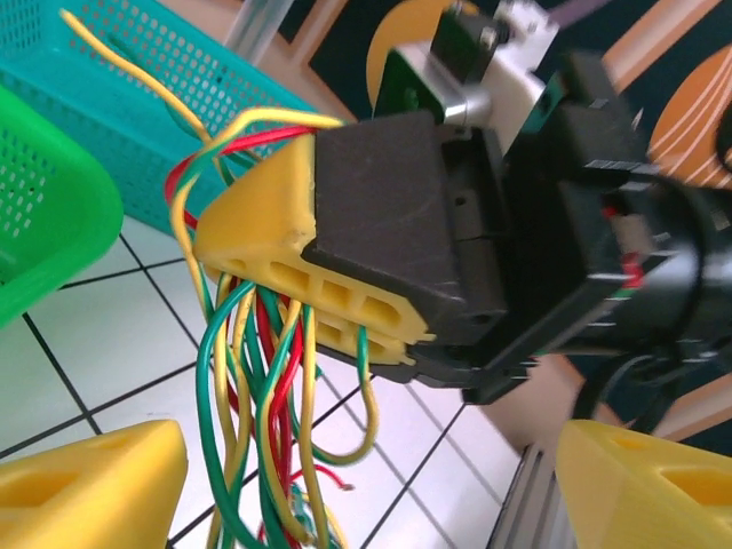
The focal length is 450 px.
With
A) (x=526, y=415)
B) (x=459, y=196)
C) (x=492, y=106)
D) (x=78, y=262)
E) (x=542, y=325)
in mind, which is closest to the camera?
(x=542, y=325)

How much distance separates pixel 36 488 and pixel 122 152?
0.340 m

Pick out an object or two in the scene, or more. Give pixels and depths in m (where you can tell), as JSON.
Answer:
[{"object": "white tiled table", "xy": [103, 332], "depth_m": 0.341}, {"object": "cables", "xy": [241, 389]}]

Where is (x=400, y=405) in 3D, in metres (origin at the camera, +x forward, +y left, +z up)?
(0.498, -0.041, -0.141)

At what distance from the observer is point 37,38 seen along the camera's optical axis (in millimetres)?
475

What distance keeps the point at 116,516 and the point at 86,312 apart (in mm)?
320

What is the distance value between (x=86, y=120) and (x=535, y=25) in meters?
0.313

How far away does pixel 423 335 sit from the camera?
11.1cm

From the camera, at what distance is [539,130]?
0.377ft

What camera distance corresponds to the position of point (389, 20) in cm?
60.0

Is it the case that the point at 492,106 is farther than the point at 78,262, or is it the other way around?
the point at 78,262

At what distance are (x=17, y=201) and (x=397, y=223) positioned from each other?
328mm

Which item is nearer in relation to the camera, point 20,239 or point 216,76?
point 20,239

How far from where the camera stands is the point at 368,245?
0.100 m

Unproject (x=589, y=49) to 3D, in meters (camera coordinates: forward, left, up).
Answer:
(0.493, -0.249, 0.250)

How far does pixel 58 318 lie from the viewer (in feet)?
1.068

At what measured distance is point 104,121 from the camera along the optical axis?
1.076 feet

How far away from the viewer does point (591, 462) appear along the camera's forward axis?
81 millimetres
